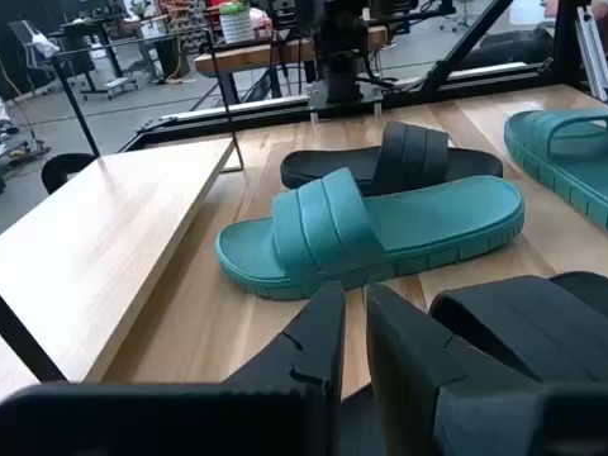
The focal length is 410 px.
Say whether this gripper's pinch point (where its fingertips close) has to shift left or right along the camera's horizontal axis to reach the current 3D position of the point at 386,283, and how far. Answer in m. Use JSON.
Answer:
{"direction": "right", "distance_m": 0.051}

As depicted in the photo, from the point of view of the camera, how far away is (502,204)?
0.322 m

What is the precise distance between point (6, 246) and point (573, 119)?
0.539 m

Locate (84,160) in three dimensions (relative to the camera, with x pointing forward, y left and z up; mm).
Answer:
(610, 319, 99)

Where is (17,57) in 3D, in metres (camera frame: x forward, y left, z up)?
(4.637, 3.151, 1.875)

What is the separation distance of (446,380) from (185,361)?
0.871 ft

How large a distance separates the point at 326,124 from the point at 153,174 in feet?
1.013

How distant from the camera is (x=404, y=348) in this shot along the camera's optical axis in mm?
70

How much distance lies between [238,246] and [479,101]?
0.502 meters

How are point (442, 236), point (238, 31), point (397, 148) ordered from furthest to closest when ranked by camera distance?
point (238, 31), point (397, 148), point (442, 236)

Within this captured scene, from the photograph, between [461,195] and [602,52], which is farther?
[602,52]

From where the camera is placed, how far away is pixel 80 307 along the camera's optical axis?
0.292 metres

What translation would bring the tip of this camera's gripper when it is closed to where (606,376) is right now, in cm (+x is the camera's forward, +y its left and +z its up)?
(5.3, -11.0, -4.2)

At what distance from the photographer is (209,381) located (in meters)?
0.272

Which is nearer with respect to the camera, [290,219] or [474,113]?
[290,219]

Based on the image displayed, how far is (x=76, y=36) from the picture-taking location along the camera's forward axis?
16.699 feet

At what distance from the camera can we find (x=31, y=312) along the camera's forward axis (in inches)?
11.70

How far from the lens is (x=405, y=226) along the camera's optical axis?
0.332 m

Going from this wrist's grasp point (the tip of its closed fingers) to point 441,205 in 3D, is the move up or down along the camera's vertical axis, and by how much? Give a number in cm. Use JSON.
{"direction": "up", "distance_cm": 3.9}

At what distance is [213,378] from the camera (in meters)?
0.275

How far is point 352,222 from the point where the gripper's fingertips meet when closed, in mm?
197

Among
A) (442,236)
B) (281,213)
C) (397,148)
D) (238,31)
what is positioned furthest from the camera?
(238,31)

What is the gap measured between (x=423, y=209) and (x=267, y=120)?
445mm

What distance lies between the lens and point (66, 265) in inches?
13.59

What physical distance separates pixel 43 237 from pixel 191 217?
0.142 metres

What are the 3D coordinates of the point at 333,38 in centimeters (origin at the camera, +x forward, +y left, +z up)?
(64.2, -4.7, 29.7)

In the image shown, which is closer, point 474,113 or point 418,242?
point 418,242
